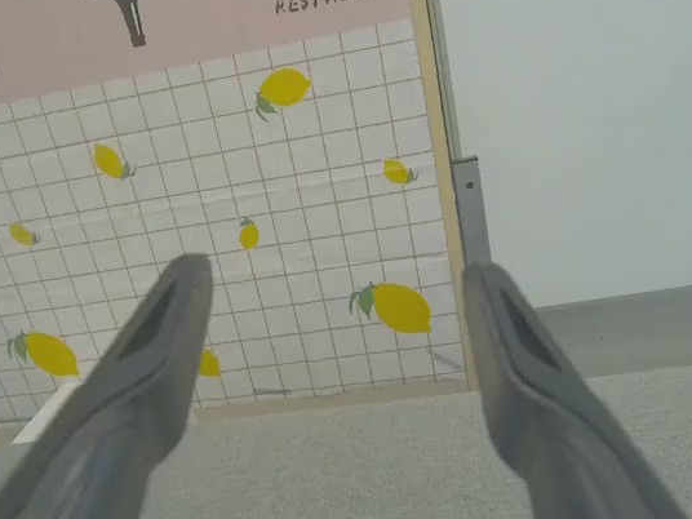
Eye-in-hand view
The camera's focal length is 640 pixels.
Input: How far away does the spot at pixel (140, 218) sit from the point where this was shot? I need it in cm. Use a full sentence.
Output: The spot at pixel (140, 218) is at a depth of 96.0 cm.
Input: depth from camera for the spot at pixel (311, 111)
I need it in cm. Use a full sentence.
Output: From the lens, the spot at pixel (311, 111) is about 87.9 cm away.
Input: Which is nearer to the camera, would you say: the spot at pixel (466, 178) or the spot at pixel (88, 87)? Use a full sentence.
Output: In the comparison between the spot at pixel (466, 178) and the spot at pixel (88, 87), the closer to the camera is the spot at pixel (88, 87).
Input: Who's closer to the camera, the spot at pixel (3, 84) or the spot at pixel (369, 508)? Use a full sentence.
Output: Of the spot at pixel (3, 84) and the spot at pixel (369, 508), the shallower in depth is the spot at pixel (369, 508).
